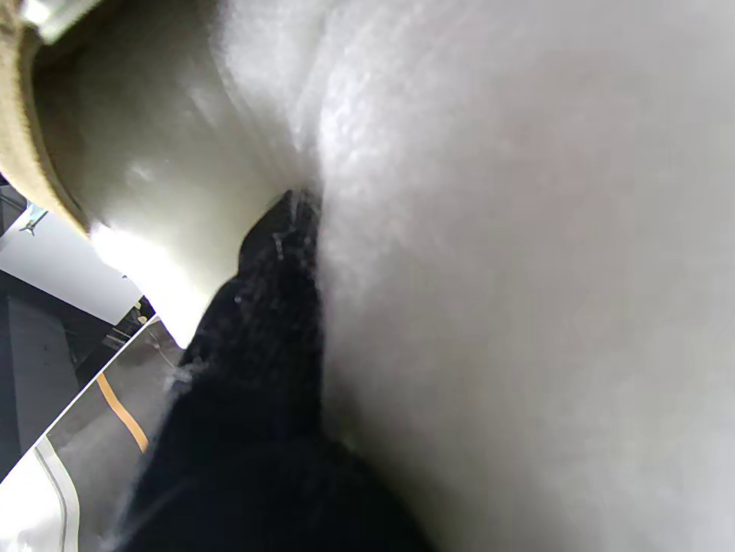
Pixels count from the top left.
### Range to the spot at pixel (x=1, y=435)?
324.0 centimeters

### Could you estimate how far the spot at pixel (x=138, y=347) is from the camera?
100.1 centimeters

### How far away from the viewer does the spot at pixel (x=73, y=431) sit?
95.9 centimeters

